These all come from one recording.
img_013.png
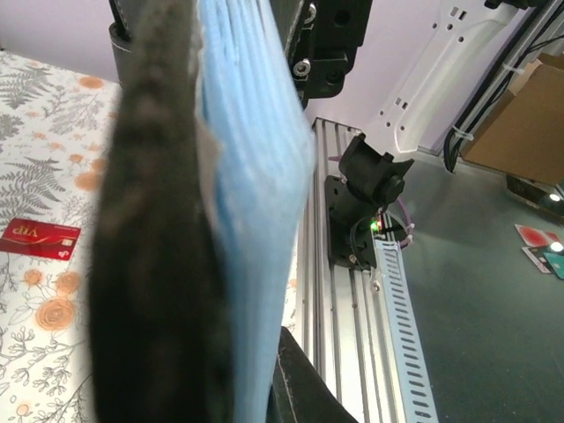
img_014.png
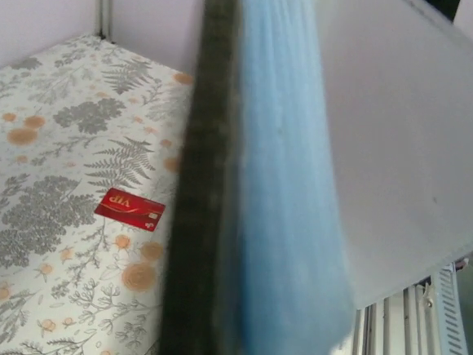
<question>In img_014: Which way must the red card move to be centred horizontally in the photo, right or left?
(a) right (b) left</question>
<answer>(a)</answer>
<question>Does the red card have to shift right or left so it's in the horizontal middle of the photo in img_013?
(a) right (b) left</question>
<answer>(a)</answer>
